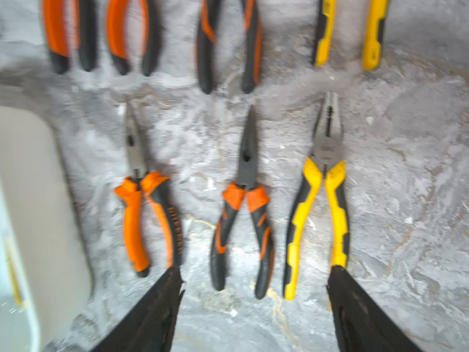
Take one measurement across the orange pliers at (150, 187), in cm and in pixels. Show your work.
Real size ≈ 4.9 cm
Edge pixels: (118, 195), (168, 183)
Size in the image = √((168 - 118)² + (195 - 183)²) = 51 px
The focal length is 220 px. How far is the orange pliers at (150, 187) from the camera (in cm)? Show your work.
Distance from the camera = focal length · real size / size in the image = 220 · 4.9 / 51 = 21.1 cm
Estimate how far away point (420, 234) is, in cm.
18.6
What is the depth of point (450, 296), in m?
0.186
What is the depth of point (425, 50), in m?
0.176
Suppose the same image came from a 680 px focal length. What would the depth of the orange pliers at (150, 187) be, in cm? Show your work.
Distance from the camera = focal length · real size / size in the image = 680 · 4.9 / 51 = 65.3 cm
